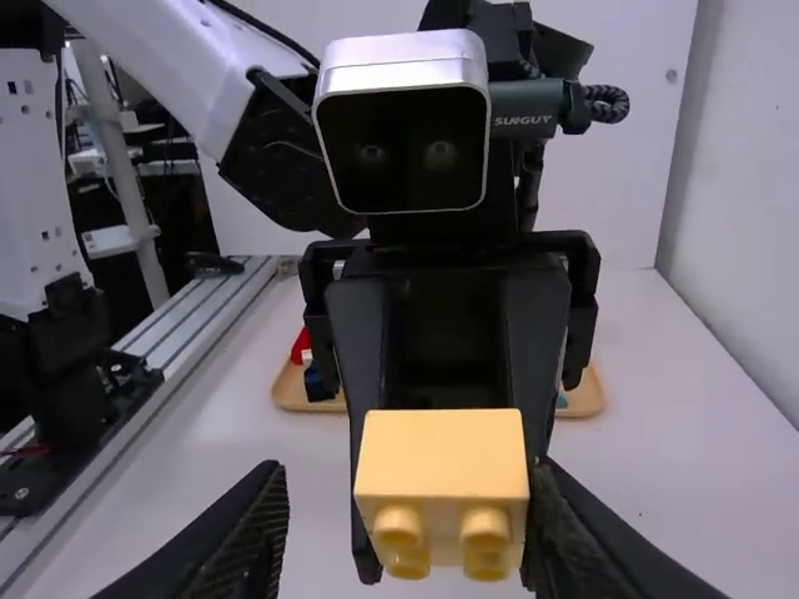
From the tips of the fingers, how far is it to the pale yellow block, in m?
0.011
